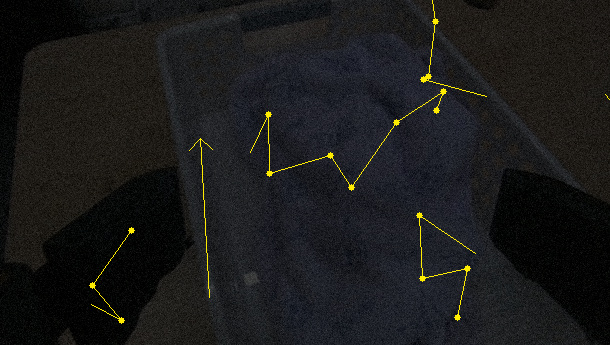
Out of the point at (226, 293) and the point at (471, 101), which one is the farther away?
point at (471, 101)
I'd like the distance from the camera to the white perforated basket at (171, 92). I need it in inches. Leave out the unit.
8.0
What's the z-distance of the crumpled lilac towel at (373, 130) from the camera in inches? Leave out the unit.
8.4
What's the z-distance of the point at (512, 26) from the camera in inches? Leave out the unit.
15.2
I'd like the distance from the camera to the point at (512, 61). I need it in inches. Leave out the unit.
13.9
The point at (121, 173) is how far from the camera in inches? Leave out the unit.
10.4
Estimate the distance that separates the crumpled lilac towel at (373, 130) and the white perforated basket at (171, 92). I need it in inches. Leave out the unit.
5.4
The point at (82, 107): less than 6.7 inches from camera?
No
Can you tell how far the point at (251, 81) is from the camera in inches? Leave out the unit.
10.7
